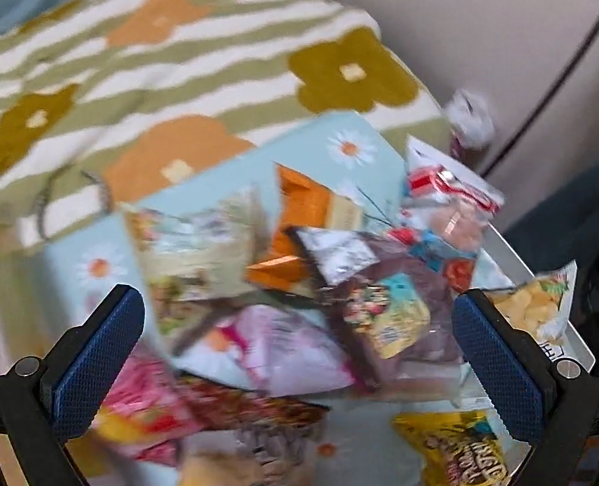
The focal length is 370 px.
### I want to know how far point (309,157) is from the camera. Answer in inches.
About 14.9 inches.

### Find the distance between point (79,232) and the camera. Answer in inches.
Estimated at 12.5 inches.

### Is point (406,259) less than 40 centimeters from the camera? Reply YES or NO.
YES.

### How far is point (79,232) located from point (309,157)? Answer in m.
I get 0.253 meters.

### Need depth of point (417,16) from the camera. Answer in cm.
Close to 80.1 centimeters.

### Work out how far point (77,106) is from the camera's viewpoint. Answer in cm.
58.2 centimeters or so.

